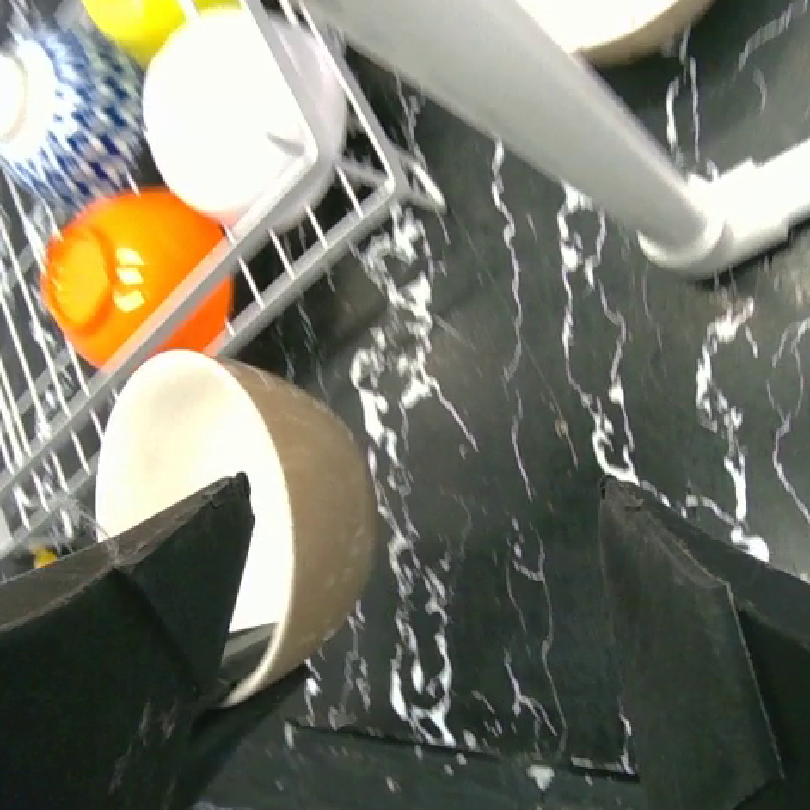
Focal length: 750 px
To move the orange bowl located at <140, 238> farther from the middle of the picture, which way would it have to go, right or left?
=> left
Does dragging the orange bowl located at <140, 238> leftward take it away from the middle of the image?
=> yes
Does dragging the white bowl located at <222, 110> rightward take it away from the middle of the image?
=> no
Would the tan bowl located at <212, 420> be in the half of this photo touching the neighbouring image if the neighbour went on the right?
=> no
